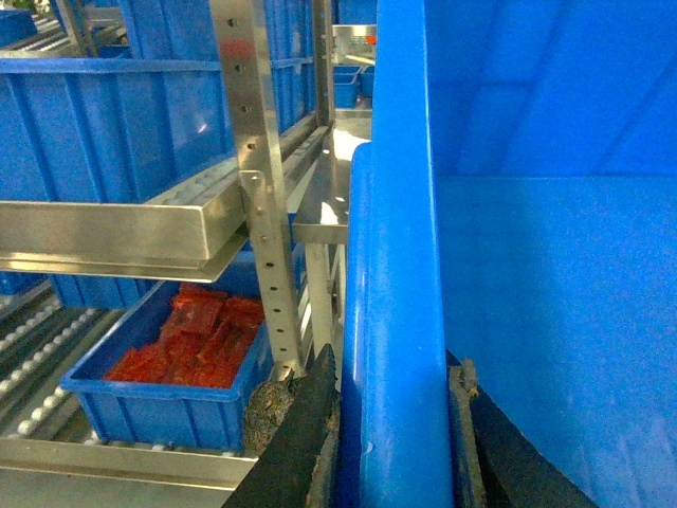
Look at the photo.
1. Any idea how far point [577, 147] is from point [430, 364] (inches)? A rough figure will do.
It's about 10 inches.
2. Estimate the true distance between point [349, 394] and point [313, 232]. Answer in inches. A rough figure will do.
Best guess: 25 inches.
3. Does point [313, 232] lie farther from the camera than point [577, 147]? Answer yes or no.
Yes.
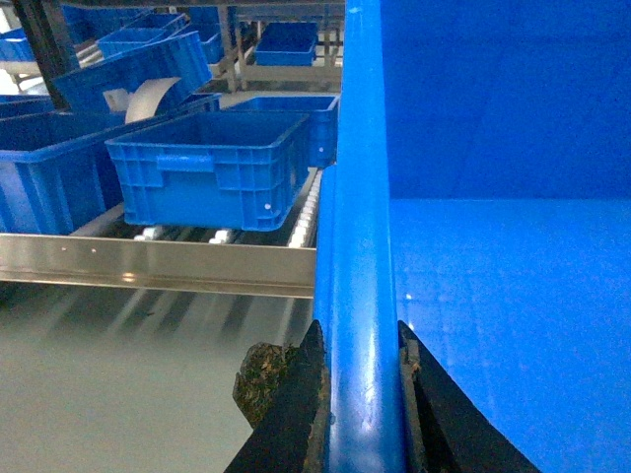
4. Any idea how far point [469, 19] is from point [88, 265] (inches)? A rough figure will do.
It's about 28 inches.
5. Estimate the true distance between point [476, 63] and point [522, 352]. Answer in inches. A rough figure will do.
Best guess: 7 inches.
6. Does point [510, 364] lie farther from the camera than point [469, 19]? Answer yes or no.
Yes.
